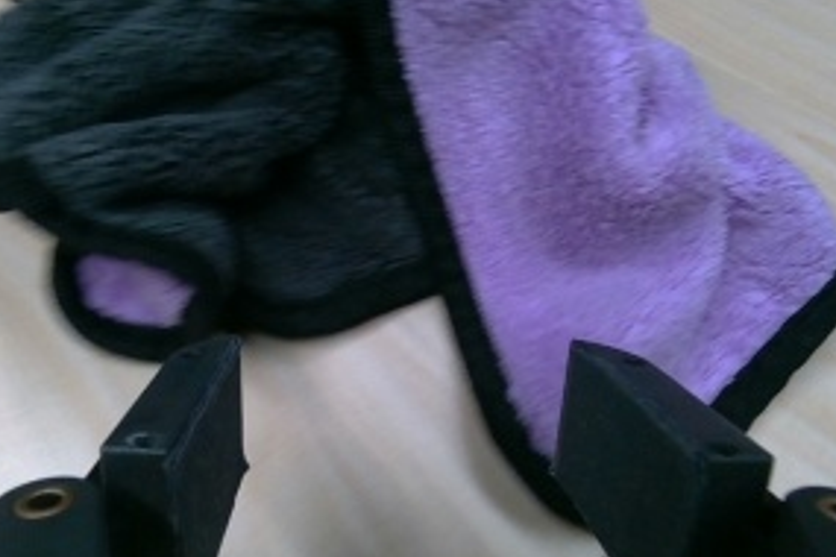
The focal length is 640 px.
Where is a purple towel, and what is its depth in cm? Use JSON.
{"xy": [635, 233], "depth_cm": 14.7}
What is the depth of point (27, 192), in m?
0.128
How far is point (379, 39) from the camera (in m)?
0.156
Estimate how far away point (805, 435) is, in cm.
13.7
